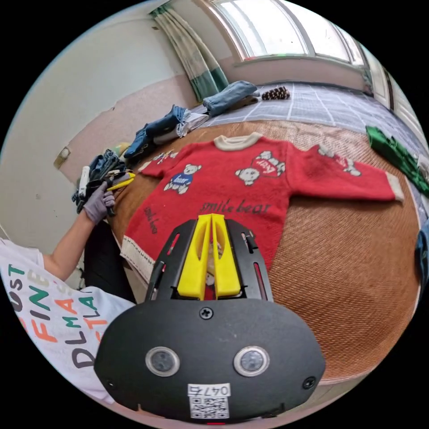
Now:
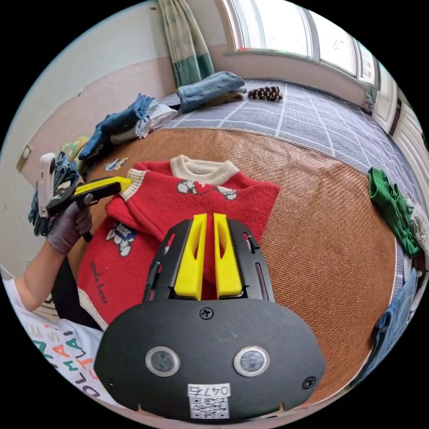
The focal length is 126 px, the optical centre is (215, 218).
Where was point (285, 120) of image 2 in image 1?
[294, 110]
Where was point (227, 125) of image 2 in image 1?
[250, 118]
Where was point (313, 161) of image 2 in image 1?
[317, 129]
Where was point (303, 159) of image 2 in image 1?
[309, 129]
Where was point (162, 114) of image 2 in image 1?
[196, 118]
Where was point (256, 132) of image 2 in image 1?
[272, 119]
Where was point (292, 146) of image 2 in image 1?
[300, 123]
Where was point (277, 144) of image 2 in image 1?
[288, 123]
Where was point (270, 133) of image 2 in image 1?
[282, 118]
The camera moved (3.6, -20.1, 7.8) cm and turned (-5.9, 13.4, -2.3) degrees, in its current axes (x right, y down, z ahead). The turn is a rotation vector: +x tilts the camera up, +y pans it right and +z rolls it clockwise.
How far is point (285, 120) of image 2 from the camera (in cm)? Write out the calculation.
In image 1: (294, 110)
Lens distortion: too large to triangulate
Depth ≈ 41.4 cm
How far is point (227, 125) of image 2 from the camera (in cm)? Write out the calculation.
In image 1: (250, 118)
Lens distortion: too large to triangulate
Depth ≈ 42.4 cm
